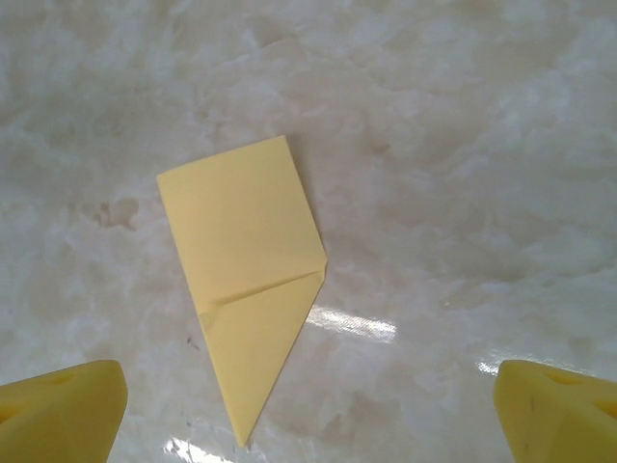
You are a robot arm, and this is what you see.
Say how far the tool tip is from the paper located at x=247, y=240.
about 0.192 meters
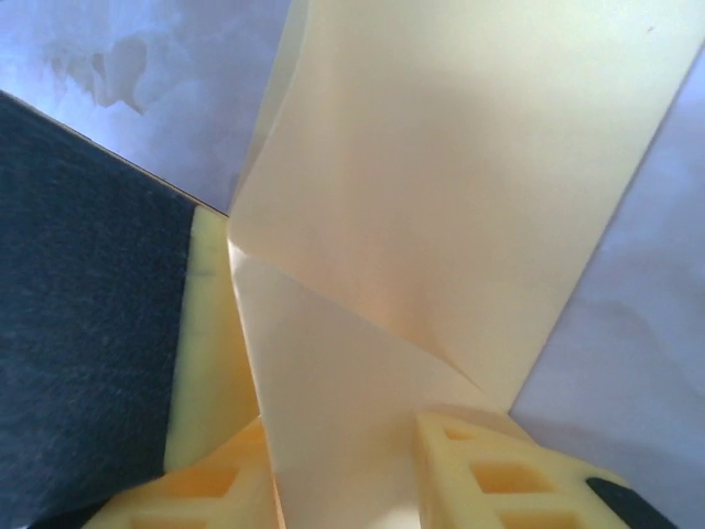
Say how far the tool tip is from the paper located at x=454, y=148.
about 0.065 meters
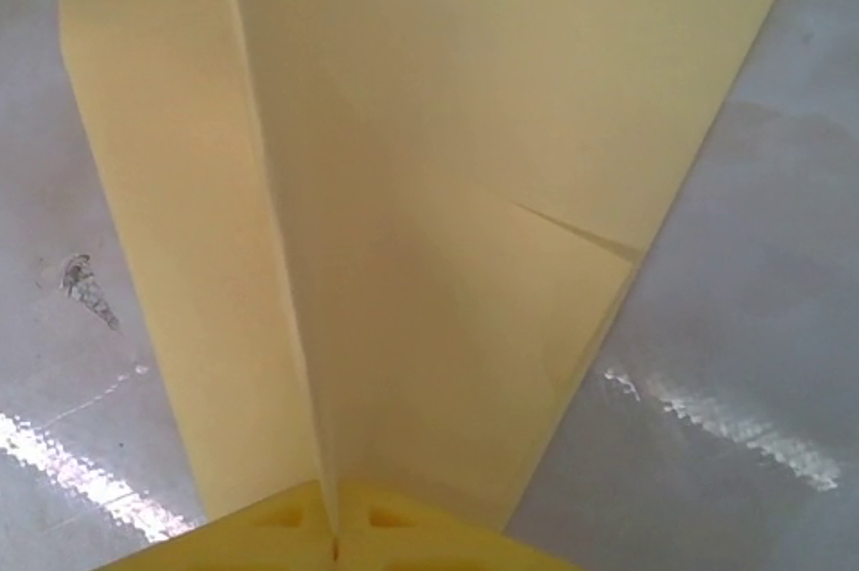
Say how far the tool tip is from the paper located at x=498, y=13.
about 0.072 meters
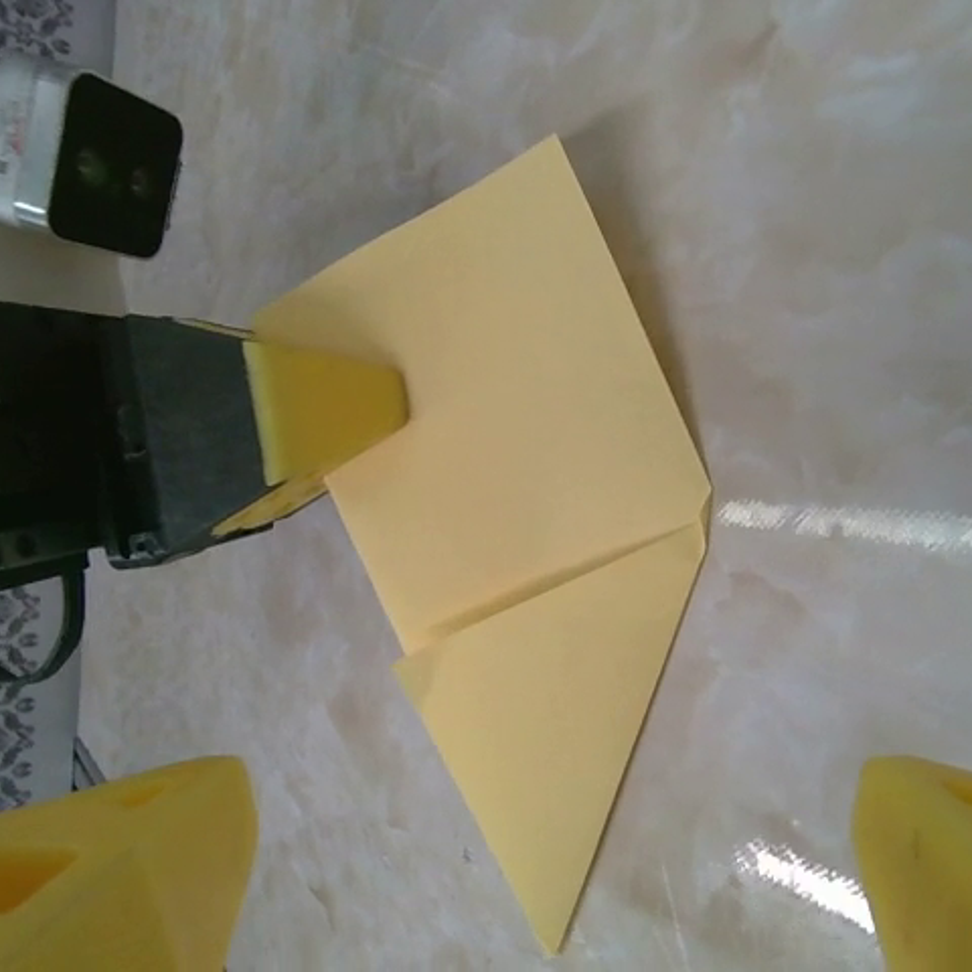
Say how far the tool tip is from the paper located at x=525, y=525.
about 0.113 meters
